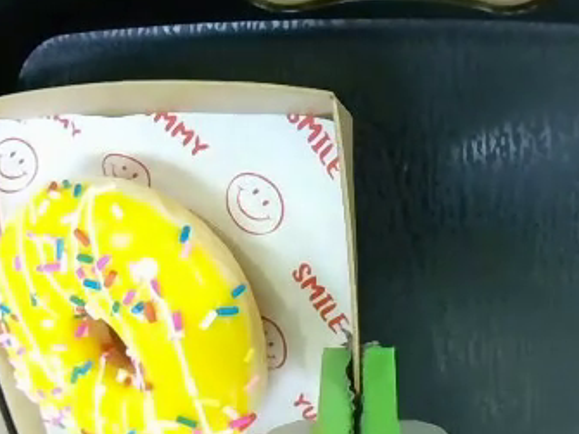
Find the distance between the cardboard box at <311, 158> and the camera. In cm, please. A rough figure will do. 16 cm.
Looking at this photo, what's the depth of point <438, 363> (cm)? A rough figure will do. 21 cm.
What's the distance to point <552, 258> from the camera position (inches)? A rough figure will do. 7 in.
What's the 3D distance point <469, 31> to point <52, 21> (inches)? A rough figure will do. 5 in.
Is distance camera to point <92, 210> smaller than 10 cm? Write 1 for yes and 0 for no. 0
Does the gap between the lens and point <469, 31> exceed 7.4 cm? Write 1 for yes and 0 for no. 1
